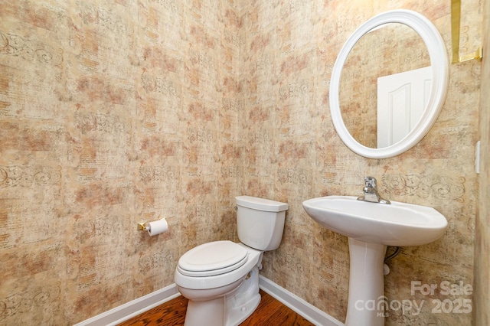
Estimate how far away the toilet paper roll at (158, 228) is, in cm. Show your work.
Opposite edges: (146, 229), (167, 223)
Actual size ≈ 15.6 cm
Size in the image = √((167 − 146)² + (229 − 223)²) = 22 px
Focal length ≈ 200 px
Distance from the camera = focal length × actual size ÷ size in the image = 200 × 15.6 ÷ 22 = 141.8 cm
